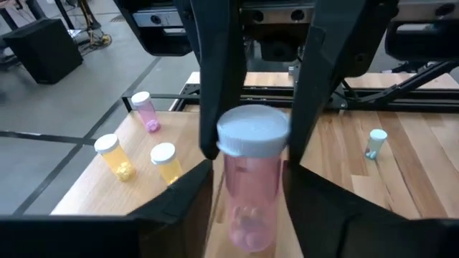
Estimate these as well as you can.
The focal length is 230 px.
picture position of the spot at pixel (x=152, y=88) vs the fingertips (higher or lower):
Higher.
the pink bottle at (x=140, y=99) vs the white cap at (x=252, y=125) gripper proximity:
The white cap.
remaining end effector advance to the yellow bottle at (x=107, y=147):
14.5 cm.
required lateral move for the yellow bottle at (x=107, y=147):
Left.
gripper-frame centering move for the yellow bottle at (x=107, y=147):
Left: 15.1 cm; down: 5.3 cm.
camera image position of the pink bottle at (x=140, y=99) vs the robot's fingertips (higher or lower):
Higher.
